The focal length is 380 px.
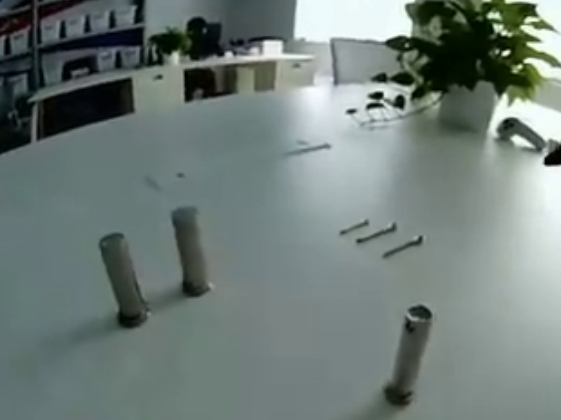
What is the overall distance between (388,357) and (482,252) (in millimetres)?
178

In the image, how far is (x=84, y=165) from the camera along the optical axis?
0.61 metres

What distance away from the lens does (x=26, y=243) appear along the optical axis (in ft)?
1.24

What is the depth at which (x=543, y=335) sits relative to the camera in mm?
227

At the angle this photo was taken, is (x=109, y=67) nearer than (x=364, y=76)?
No

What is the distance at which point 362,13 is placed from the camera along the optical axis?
3.31 metres

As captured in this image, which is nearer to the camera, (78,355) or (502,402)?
(502,402)

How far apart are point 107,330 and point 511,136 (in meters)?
0.89

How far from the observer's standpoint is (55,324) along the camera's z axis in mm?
258

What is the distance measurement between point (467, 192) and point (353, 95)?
30.38 inches

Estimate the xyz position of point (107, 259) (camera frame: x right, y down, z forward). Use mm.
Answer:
(-116, 28, 236)

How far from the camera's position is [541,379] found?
0.19m

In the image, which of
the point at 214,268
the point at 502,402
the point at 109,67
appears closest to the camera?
the point at 502,402

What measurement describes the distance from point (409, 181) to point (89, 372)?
43.3 cm

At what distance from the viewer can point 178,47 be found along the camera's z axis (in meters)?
3.10

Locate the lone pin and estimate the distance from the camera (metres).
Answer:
(411, 353), 0.173 metres

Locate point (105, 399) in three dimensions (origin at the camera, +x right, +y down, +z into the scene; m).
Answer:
(-0.113, 0.108, 0.198)

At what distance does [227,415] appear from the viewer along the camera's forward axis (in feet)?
0.62
